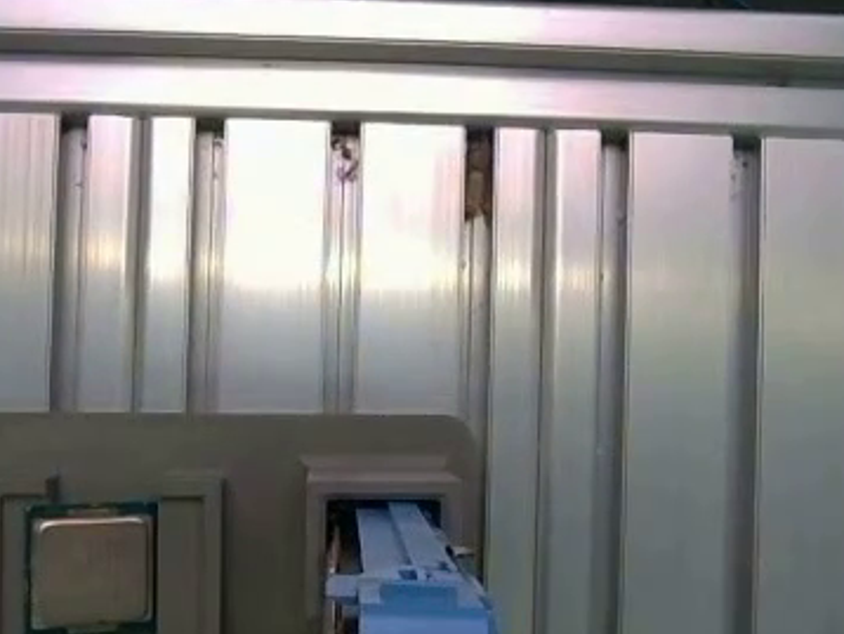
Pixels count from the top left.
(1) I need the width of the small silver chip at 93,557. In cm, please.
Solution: The real width of the small silver chip at 93,557 is roughly 3.2cm.
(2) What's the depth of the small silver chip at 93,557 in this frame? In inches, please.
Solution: The z-distance from the camera to the small silver chip at 93,557 is 10.0in.
